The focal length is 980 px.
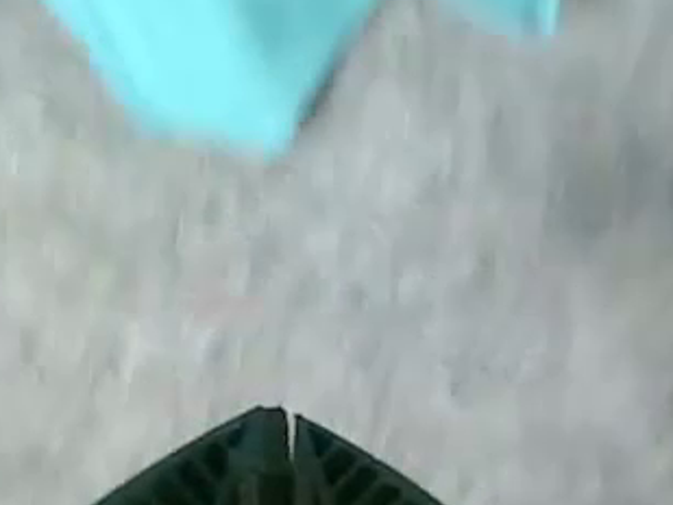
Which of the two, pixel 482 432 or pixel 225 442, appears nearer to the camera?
pixel 225 442

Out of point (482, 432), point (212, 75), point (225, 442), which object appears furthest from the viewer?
point (482, 432)

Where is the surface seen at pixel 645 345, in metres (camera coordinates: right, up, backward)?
(0.065, -0.020, -0.206)

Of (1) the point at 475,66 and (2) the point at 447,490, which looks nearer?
(1) the point at 475,66

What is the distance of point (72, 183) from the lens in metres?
0.20

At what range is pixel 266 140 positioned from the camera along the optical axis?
18.7cm

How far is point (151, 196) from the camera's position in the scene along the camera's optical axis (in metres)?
0.20

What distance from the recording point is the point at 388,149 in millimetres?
192

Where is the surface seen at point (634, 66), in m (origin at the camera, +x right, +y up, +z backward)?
(0.057, 0.035, -0.186)

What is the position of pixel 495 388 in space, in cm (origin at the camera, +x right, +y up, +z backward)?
(3.4, -2.9, -20.9)

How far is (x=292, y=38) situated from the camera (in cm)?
18.2

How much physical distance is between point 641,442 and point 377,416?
58 mm

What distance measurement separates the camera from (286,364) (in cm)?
20.8

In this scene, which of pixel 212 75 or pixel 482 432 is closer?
pixel 212 75

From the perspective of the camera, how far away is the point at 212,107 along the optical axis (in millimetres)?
184

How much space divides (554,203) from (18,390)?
0.390ft

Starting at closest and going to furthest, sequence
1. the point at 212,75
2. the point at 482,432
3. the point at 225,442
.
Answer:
the point at 225,442 → the point at 212,75 → the point at 482,432

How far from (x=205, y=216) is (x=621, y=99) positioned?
8.4cm

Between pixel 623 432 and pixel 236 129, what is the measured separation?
0.349ft

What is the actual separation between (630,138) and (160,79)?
0.297ft

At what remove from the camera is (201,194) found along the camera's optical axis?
0.642ft

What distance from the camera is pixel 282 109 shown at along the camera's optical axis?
0.606ft

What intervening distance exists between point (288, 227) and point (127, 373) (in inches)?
1.88
